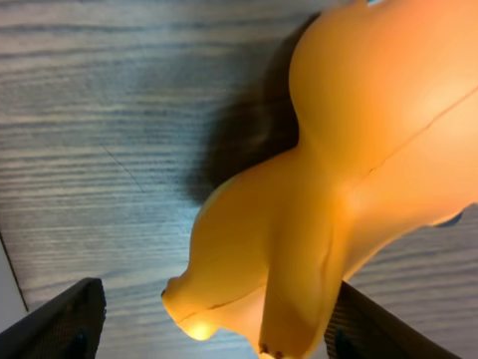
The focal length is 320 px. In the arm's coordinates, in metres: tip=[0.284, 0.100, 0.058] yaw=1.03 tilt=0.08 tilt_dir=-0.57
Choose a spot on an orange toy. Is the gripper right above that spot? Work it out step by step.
Orange toy: pixel (410, 69)
Going straight down, the gripper lands at: (207, 259)
Error right in the image ≈ 0.046 m
Error up in the image ≈ 0.063 m
Image right, in the arm's axes = (cos(yaw), sin(yaw)) = (cos(1.03), sin(1.03)) = (0.515, 0.857)
Image up, in the arm's axes = (-sin(yaw), cos(yaw)) = (-0.857, 0.515)
Move = error right * image right + error up * image up = 0.046 * (0.515, 0.857) + 0.063 * (-0.857, 0.515) = (-0.030, 0.072) m
Goal = tip + move = (0.284, 0.100) + (-0.030, 0.072) = (0.254, 0.172) m
Length of the move = sqrt((-0.030)^2 + 0.072^2) = 0.078 m
Lined up (within 0.02 m)? 0.078 >= 0.02, so no
